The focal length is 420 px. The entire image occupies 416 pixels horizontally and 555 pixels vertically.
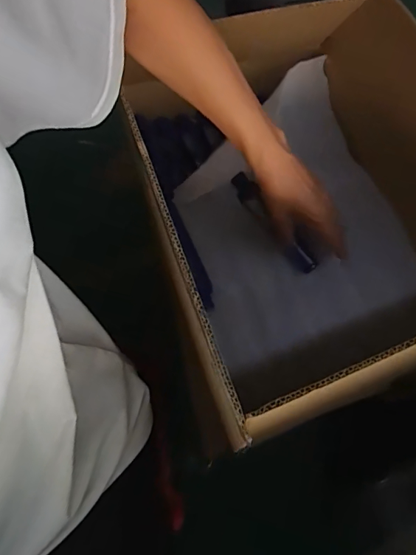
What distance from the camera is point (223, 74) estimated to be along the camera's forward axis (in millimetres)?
406

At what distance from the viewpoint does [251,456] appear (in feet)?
3.358

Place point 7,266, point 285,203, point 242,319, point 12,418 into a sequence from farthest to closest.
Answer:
point 242,319 > point 285,203 > point 12,418 > point 7,266

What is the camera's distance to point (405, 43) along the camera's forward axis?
49.8 cm

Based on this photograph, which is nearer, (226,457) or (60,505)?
(60,505)

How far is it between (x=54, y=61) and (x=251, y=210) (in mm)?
383

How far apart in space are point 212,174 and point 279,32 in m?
0.220

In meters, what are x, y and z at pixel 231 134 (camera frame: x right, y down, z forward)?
(0.030, -0.158, 0.453)

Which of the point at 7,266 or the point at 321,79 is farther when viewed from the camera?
the point at 321,79

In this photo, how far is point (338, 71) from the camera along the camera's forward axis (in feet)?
2.115

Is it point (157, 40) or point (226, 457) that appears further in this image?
point (226, 457)

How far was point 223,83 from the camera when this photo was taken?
41.1 cm

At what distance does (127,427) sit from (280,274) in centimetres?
27.7

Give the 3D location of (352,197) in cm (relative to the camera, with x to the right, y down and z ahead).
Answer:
(23.3, -12.8, 63.3)

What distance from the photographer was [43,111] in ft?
1.044

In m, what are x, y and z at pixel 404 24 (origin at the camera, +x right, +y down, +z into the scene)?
(0.253, -0.324, 0.477)

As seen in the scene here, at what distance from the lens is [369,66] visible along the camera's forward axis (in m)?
0.586

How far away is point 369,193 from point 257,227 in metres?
0.193

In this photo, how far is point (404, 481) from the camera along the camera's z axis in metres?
0.827

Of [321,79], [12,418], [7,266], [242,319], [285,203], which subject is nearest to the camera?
[7,266]

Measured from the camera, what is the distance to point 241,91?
0.421 meters

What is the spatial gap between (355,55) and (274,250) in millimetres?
329

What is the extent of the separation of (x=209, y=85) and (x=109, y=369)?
0.314 meters
